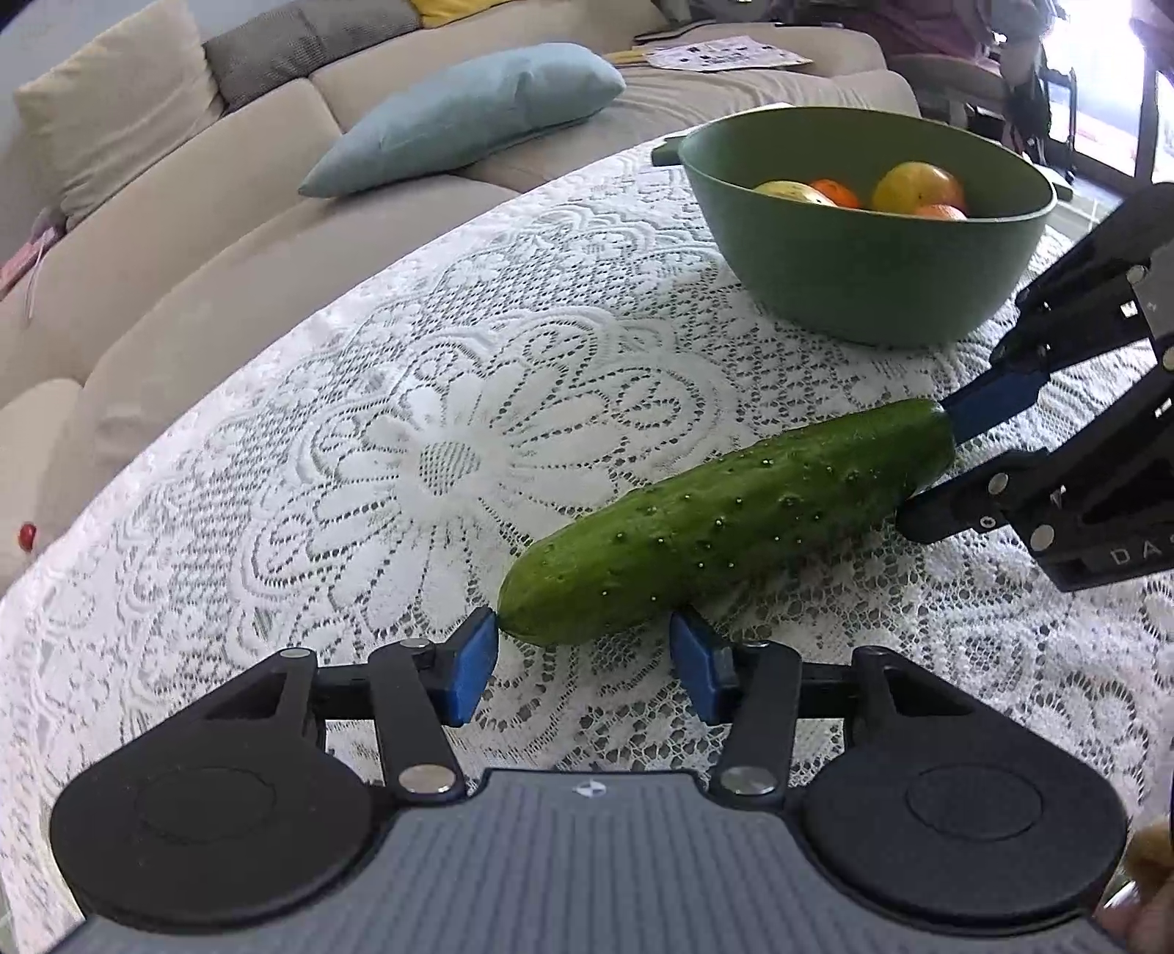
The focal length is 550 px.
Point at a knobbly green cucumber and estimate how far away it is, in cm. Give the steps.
Location: (726, 514)
Opposite edges: (702, 464), (746, 579)
Size in pixels = sqrt((746 - 702)**2 + (579 - 464)**2) = 123 px
Real size ~ 3.5 cm
Depth = focal length * real size / size in pixels = 550 * 3.5 / 123 = 15.7 cm
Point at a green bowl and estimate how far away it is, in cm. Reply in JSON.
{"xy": [866, 287], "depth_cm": 18.5}
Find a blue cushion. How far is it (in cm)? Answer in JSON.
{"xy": [469, 118], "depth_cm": 57.1}
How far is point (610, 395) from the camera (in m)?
0.247
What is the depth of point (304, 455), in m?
0.279
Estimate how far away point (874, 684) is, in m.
0.078
